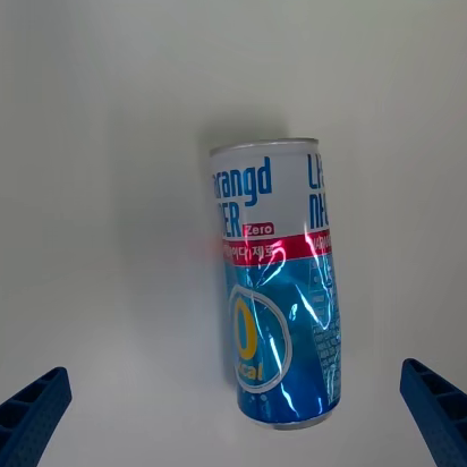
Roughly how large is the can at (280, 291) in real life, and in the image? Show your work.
True span ≈ 12.9 cm
Opposite edges: (263, 140), (296, 427)
Span in the image = √((296 - 263)² + (427 - 140)²) = 289 px
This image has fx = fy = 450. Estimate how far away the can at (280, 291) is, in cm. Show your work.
Depth = focal length · true span / span in the image = 450 · 12.9 / 289 = 20.1 cm
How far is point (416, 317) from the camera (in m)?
0.281
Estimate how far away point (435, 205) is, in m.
0.281
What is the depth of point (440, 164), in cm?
28.0
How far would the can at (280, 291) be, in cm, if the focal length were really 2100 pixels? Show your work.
Depth = focal length · true span / span in the image = 2100 · 12.9 / 289 = 93.7 cm
